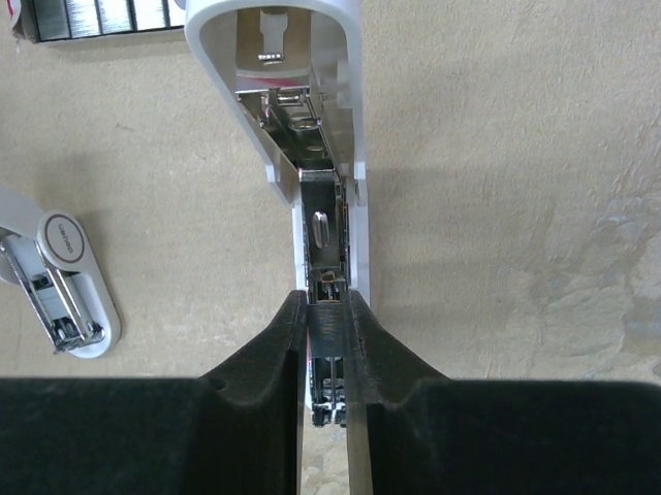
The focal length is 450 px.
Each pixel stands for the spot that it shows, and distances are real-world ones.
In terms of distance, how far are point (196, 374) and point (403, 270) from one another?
10.6cm

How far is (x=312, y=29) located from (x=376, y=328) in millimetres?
67

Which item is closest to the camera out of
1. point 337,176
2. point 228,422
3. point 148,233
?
point 228,422

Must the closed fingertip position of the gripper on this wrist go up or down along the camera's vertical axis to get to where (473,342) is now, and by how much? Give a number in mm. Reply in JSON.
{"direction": "down", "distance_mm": 23}

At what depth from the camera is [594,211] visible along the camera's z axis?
173 mm

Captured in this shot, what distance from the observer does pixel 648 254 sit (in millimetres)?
174

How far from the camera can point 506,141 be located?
172 millimetres

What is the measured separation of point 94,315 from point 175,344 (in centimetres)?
3.7

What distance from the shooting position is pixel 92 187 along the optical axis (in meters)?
0.192

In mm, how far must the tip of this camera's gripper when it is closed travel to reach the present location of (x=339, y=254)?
16

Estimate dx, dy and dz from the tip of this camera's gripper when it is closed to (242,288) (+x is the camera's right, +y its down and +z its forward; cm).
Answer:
(-3.7, 0.0, 4.4)

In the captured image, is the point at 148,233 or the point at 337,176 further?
the point at 148,233

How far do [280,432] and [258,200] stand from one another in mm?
133

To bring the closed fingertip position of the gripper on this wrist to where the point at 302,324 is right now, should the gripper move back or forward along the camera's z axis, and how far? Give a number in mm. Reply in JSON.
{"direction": "back", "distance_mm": 35}

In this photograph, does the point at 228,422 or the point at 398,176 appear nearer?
the point at 228,422

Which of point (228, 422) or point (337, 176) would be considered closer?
point (228, 422)

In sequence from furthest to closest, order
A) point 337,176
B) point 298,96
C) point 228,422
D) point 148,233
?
point 148,233
point 337,176
point 298,96
point 228,422

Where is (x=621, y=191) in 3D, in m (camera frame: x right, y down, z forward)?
(0.112, -0.022, 0.171)

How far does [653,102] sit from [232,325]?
0.615 ft

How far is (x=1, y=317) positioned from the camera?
0.209 m

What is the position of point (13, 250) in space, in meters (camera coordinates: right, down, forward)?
(-0.128, 0.001, 0.179)

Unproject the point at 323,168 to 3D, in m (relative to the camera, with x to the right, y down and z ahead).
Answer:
(-0.002, -0.023, 0.134)

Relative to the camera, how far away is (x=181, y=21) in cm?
16.9

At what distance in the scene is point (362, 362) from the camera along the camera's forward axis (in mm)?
87

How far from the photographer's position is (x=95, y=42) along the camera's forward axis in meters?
0.180

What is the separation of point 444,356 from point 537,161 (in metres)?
0.087

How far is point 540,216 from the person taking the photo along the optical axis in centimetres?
17.6
